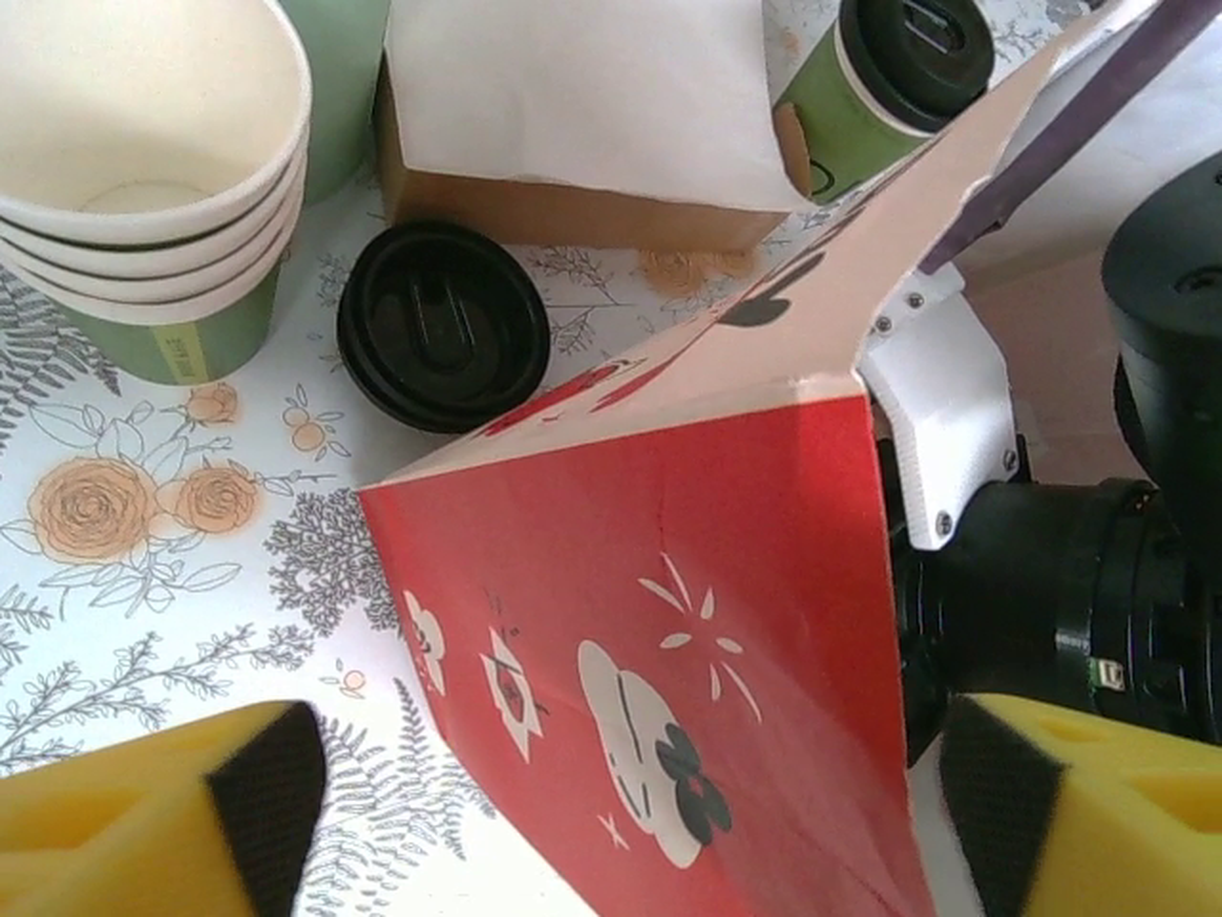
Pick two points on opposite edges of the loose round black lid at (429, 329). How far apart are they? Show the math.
Actual size ≈ 9.0 cm
Opposite edges: (350, 372), (527, 277)
Size in pixels = √((527 − 350)² + (372 − 277)²) = 201 px
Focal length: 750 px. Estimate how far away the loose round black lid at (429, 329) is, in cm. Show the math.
Distance = focal length × actual size ÷ size in pixels = 750 × 9.0 ÷ 201 = 33.6 cm
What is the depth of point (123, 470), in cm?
28.4
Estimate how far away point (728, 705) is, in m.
0.107
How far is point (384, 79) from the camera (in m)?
0.332
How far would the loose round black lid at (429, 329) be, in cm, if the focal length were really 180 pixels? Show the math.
Distance = focal length × actual size ÷ size in pixels = 180 × 9.0 ÷ 201 = 8.1 cm
